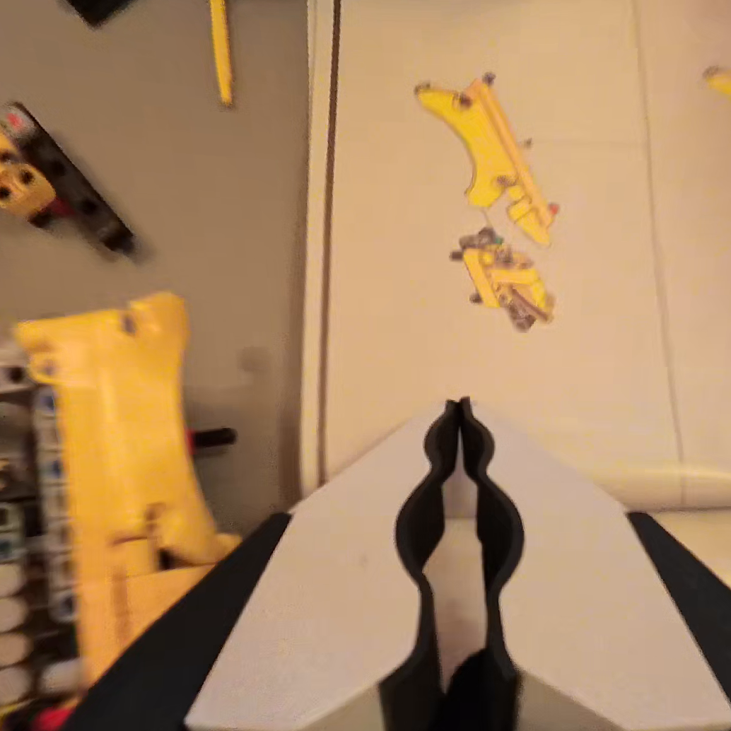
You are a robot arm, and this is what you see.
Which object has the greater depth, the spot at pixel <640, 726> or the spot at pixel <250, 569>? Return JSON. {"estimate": "spot at pixel <250, 569>"}
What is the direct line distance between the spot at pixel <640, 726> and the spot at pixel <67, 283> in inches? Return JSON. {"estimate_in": 8.2}
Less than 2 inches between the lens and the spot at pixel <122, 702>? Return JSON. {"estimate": false}
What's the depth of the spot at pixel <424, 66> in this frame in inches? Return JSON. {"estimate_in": 8.2}
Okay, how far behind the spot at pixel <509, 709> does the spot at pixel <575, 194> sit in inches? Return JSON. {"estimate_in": 4.7}
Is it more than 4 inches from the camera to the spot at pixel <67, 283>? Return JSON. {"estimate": true}
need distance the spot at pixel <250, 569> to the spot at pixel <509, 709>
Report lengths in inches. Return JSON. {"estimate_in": 1.7}
